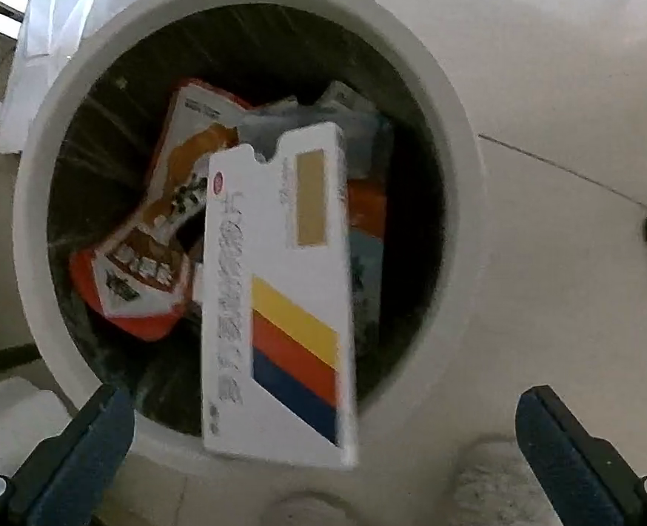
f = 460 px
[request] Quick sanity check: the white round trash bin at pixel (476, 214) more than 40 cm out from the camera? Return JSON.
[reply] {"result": false}
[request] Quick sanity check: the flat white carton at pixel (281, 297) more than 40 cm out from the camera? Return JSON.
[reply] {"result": false}
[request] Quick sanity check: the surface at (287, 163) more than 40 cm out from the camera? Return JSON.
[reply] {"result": false}
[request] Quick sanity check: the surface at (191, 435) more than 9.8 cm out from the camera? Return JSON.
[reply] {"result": true}
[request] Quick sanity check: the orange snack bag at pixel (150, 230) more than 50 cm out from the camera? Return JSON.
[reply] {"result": false}
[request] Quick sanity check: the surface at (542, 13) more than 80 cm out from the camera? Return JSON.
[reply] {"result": false}
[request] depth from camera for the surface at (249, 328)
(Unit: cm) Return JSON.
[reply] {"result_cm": 19.8}
